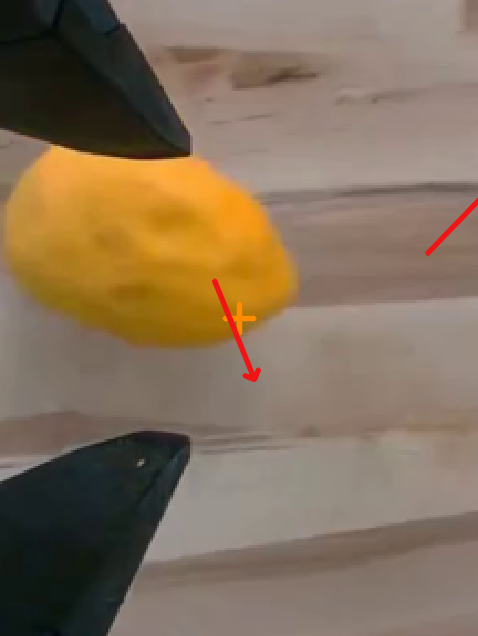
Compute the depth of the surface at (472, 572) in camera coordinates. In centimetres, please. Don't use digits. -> twenty-three centimetres
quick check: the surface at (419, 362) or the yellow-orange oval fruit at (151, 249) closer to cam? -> the yellow-orange oval fruit at (151, 249)
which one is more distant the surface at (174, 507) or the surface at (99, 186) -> the surface at (174, 507)
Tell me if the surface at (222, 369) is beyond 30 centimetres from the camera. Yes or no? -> no
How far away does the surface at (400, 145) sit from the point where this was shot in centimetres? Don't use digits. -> nineteen centimetres
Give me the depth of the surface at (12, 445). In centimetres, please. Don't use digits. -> eighteen centimetres
